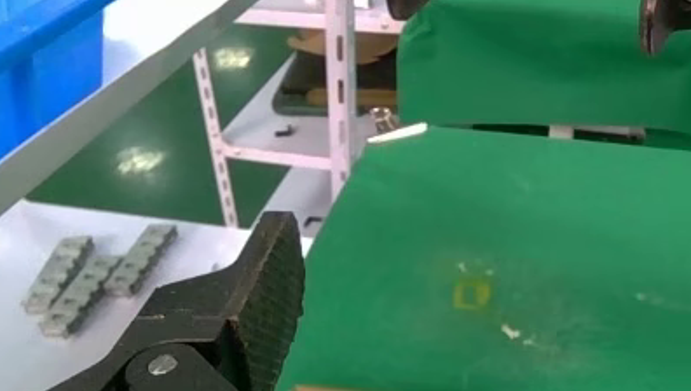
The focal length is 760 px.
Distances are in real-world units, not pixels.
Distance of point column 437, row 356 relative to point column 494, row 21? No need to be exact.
Approx. 0.9 m
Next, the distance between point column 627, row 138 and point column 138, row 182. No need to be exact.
Approx. 1.4 m
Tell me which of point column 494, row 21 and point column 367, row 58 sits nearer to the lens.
Point column 494, row 21
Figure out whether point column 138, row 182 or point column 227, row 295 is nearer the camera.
Point column 227, row 295
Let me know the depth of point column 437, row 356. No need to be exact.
Approx. 0.6 m
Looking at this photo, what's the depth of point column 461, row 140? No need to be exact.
Approx. 0.9 m
